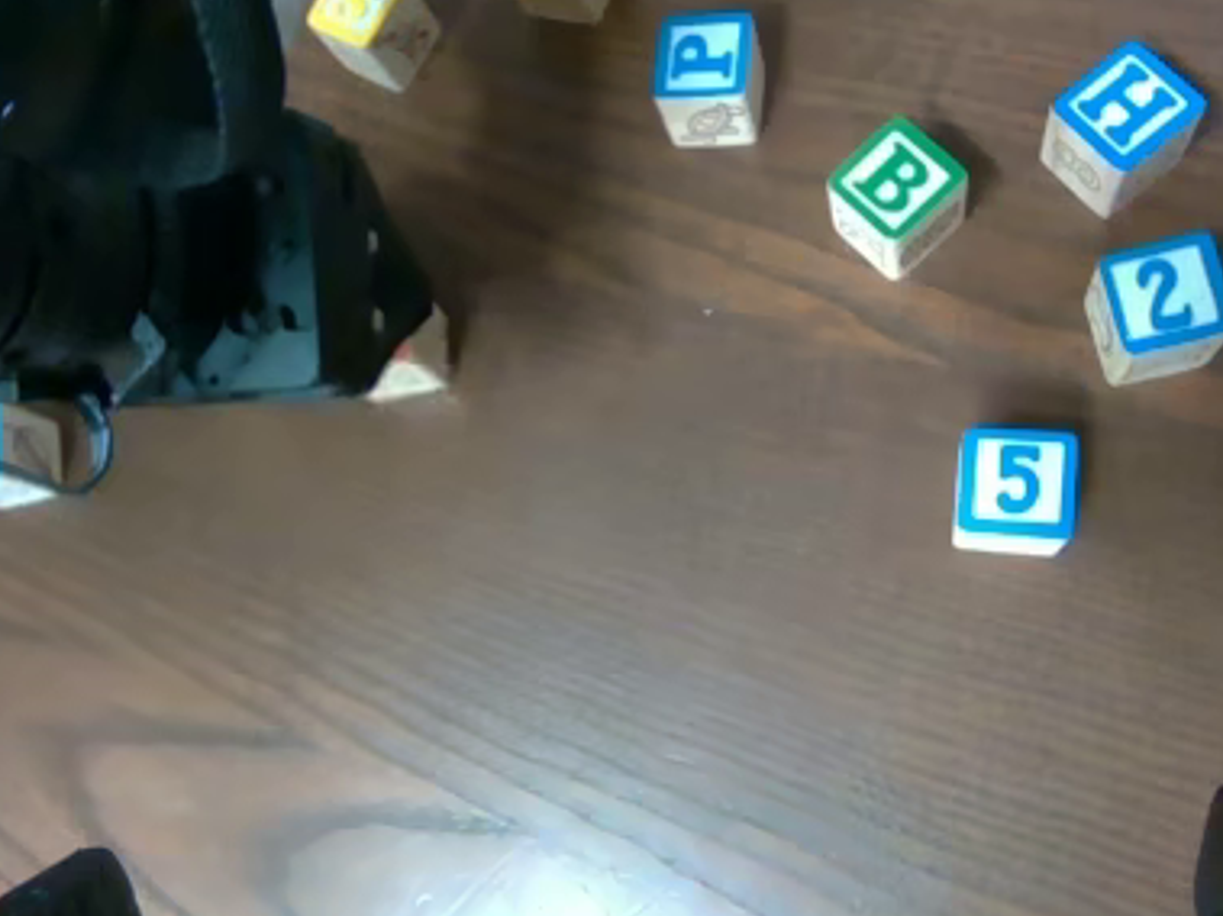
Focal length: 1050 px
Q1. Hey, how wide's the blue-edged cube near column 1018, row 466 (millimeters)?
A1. 30

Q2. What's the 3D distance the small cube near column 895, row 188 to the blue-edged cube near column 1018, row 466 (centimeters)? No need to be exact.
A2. 9

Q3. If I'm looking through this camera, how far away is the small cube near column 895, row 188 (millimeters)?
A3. 304

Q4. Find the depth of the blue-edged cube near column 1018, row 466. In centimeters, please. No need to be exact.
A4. 28

